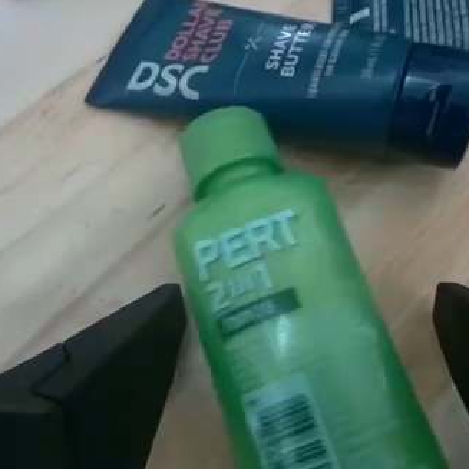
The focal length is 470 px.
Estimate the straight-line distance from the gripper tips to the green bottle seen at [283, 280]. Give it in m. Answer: 0.029 m
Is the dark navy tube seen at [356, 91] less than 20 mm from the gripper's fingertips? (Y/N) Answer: N
